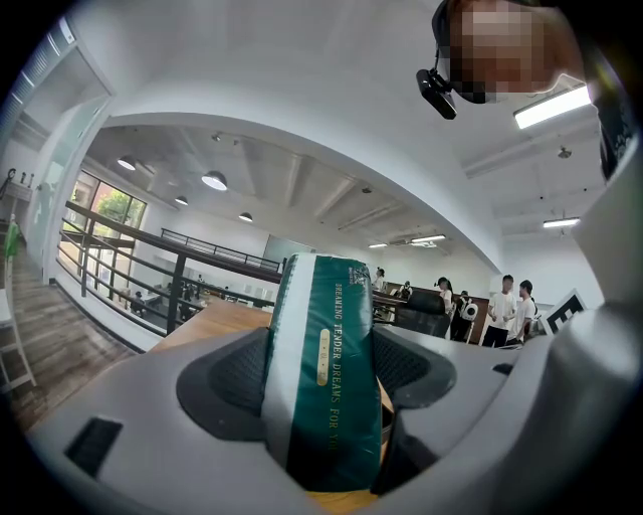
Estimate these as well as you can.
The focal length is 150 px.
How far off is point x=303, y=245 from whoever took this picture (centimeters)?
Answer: 706.7 cm
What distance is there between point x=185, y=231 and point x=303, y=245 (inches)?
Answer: 208.6 in
